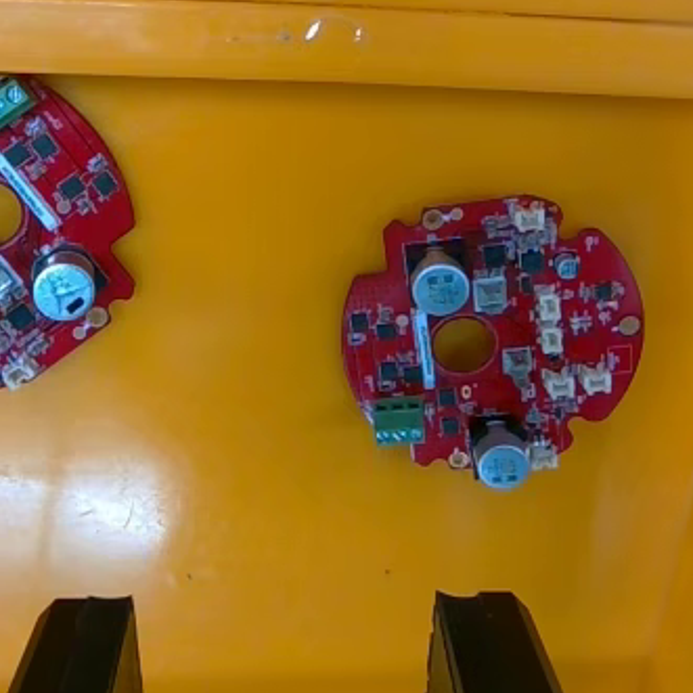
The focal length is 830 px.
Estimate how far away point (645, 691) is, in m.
0.317
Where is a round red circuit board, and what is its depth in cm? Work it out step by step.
Location: (560, 329)
Endpoints: (344, 332), (641, 332)
Span in the image = 641 - 344 = 297 px
Real span ~ 9.0 cm
Depth = focal length * real span / span in the image = 830 * 9.0 / 297 = 25.2 cm
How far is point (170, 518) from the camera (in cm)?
27.4
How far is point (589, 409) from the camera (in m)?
0.255
